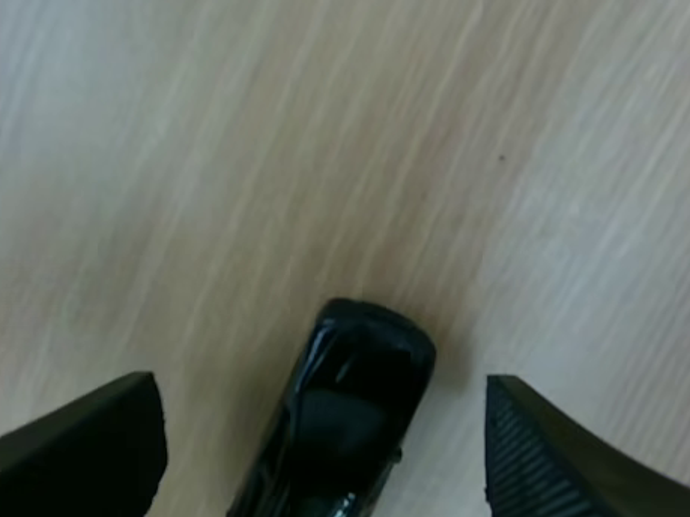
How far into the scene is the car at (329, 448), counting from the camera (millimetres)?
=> 121 millimetres
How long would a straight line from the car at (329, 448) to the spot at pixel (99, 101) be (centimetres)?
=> 8.7 centimetres
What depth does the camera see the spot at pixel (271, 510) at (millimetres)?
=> 123 millimetres
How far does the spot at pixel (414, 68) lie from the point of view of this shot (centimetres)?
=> 12.3 centimetres
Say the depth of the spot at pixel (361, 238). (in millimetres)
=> 131 millimetres
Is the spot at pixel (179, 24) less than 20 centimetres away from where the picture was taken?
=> Yes
